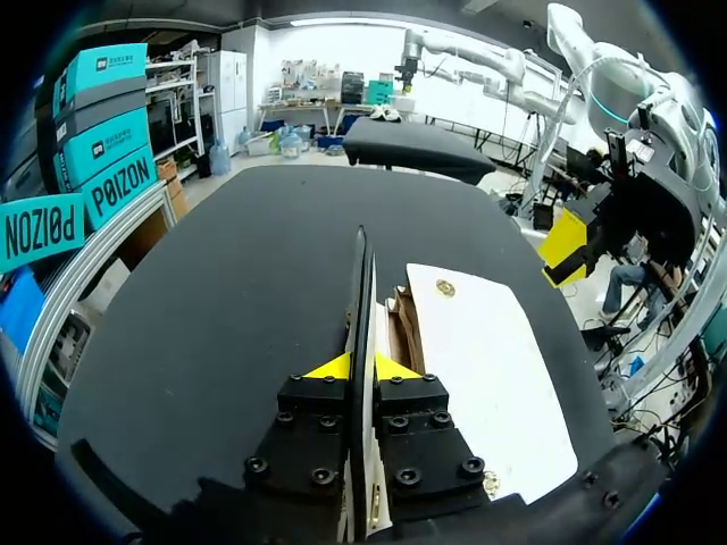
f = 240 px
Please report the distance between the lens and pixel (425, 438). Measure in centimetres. 6.1 centimetres
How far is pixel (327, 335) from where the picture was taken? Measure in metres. 0.234 metres
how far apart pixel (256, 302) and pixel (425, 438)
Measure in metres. 0.242 metres
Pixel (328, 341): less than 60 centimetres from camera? yes
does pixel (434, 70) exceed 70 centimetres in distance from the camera yes
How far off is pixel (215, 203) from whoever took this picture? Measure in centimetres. 43.6 centimetres
